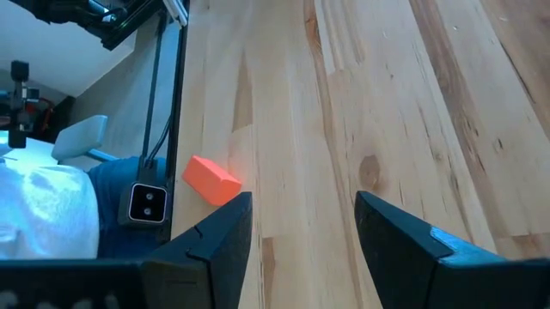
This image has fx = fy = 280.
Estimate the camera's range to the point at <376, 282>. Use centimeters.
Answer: 8.7
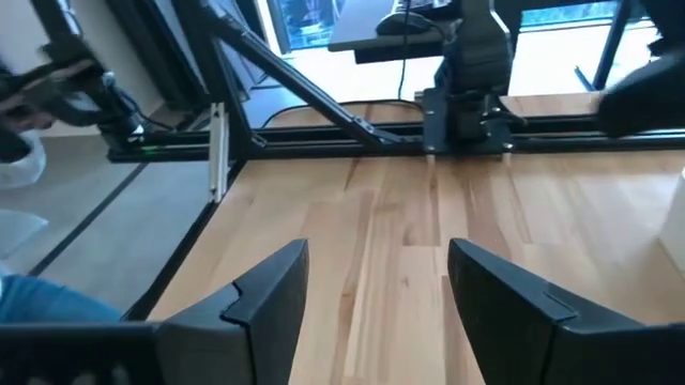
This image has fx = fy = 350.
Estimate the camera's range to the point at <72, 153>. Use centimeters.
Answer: 264.7
